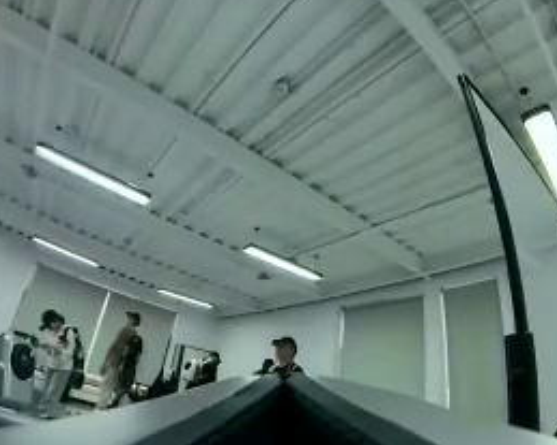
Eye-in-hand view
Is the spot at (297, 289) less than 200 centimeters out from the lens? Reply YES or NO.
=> NO.
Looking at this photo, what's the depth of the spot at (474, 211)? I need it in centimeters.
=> Around 292.0 centimeters.
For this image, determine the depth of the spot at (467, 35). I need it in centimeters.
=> Around 148.7 centimeters.
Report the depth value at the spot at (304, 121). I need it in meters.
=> Around 2.279 meters.
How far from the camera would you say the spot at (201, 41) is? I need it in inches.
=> Around 71.1 inches.
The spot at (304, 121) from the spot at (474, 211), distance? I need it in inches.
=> Around 77.6 inches.
